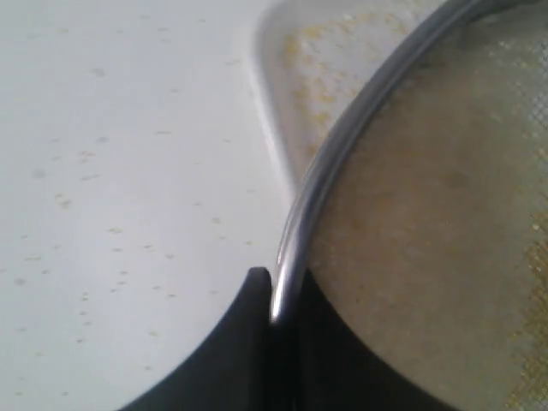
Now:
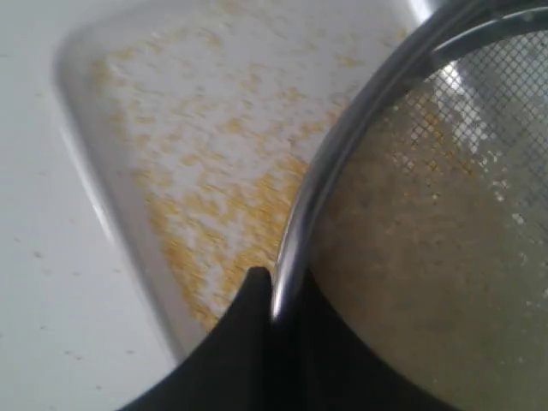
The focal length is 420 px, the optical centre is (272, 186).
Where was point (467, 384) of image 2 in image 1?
out of view
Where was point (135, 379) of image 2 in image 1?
hidden
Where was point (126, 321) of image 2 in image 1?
hidden
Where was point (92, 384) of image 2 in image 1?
hidden
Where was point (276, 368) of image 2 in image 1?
on the gripper
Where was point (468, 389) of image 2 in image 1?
out of view
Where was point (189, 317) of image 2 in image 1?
hidden
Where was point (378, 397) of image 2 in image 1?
on the gripper
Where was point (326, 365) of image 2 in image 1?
on the gripper
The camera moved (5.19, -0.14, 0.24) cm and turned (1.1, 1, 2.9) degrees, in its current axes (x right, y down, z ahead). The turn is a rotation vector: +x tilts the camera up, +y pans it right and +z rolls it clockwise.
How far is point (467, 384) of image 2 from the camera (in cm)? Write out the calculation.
In image 1: out of view, so can't triangulate
Estimated depth ~ 14.7 cm
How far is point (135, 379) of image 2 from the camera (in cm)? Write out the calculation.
In image 1: hidden, so can't triangulate
Estimated depth ~ 21.1 cm
